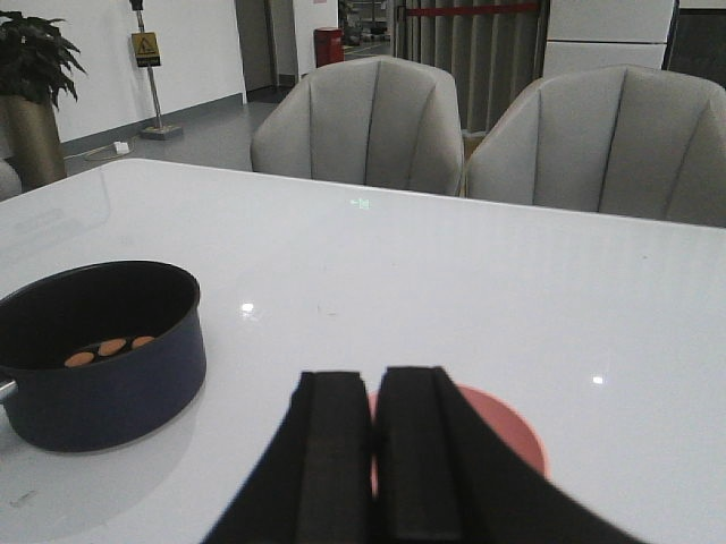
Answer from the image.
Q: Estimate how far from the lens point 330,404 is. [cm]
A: About 10.0 cm.
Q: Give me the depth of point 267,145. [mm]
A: About 1236 mm.
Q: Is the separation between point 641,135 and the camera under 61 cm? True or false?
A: False.
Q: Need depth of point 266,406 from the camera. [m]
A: About 0.477 m.
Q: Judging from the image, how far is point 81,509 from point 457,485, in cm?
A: About 39.7 cm.
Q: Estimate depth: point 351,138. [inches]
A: About 50.2 in.
